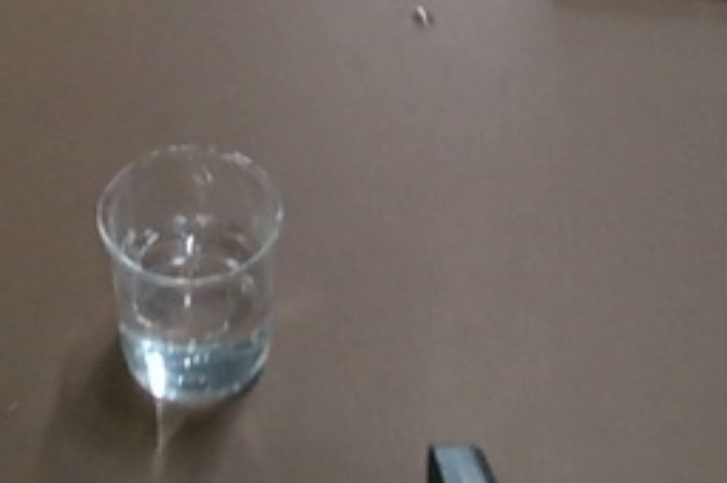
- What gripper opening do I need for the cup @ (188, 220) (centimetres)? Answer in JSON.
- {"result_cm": 5}
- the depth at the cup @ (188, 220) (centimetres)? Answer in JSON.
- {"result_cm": 36}
